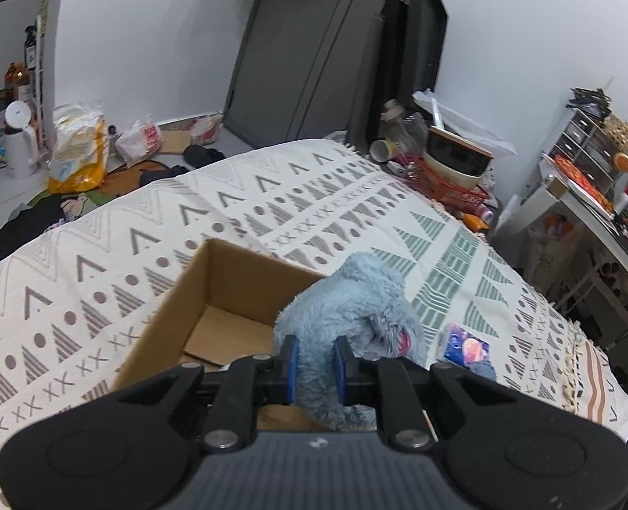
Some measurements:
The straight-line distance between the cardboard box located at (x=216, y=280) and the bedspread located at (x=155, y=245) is 11.9 centimeters.
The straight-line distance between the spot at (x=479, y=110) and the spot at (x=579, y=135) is 36.4 centimeters.
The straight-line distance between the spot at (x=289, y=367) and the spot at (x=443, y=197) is 65.8 centimeters.
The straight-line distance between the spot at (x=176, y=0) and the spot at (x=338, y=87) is 76.6 centimeters.
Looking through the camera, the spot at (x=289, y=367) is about 10.8 centimeters away.
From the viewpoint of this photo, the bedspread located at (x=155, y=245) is 37.7 centimeters away.
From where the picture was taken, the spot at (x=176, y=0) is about 90.0 centimeters away.
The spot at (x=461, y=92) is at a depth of 91.5 centimeters.
